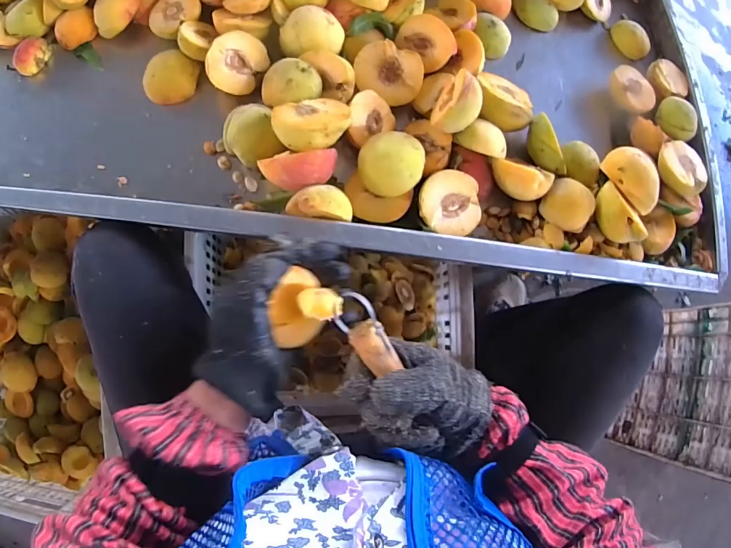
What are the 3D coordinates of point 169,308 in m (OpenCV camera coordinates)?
(-0.174, 0.032, 0.372)

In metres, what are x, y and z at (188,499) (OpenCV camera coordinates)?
(-0.132, 0.180, 0.300)

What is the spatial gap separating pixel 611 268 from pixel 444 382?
23.4 cm

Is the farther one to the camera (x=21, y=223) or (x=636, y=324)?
(x=21, y=223)

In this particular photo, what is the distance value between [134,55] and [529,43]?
19.48 inches

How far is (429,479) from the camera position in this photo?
10.70 inches

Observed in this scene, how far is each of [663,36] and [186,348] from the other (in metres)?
0.778

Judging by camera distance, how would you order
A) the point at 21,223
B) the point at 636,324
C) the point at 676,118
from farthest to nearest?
the point at 21,223 → the point at 676,118 → the point at 636,324

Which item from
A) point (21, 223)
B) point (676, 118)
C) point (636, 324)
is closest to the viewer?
point (636, 324)

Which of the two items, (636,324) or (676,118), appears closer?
(636,324)

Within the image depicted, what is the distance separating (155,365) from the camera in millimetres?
362

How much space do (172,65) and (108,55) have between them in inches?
4.73

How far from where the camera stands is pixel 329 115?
1.227 feet

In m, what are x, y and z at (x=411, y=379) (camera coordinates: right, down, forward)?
(0.032, 0.071, 0.297)

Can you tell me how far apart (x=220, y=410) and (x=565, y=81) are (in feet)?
1.748

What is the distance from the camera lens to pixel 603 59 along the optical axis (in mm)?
513

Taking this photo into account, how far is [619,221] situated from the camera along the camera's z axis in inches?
15.57

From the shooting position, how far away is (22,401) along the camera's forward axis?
585 millimetres

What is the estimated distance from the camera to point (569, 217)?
410 mm

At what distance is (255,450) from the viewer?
36.9 centimetres

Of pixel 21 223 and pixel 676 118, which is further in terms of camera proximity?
pixel 21 223

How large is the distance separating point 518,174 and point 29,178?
1.752ft

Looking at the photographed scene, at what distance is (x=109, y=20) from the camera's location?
15.76 inches
